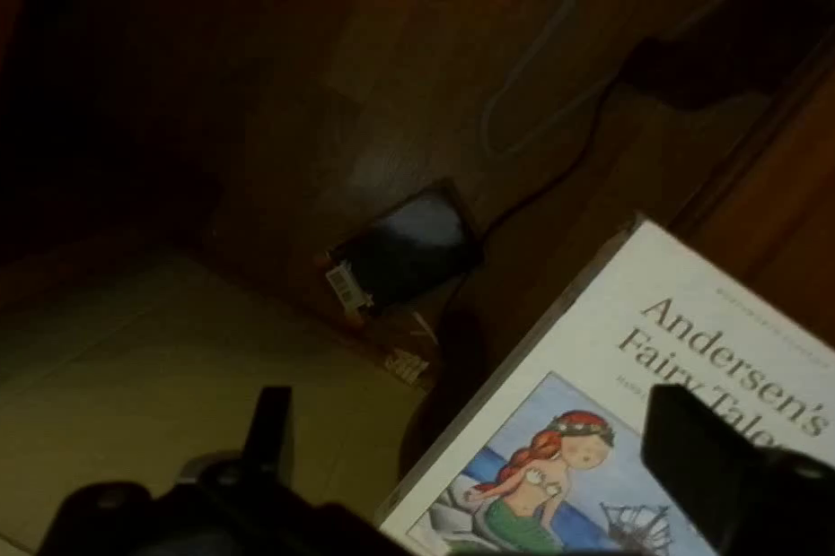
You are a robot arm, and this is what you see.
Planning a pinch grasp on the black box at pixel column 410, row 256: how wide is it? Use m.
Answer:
0.111 meters, roughly.
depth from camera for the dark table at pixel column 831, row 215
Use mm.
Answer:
It's roughly 263 millimeters from the lens.
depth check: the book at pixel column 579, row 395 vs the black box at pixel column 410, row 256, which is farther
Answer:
Farther: the black box
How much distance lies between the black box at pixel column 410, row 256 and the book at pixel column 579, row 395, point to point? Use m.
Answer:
About 0.550 meters.
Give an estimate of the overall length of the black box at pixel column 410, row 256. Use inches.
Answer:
I make the black box at pixel column 410, row 256 about 7.5 inches.
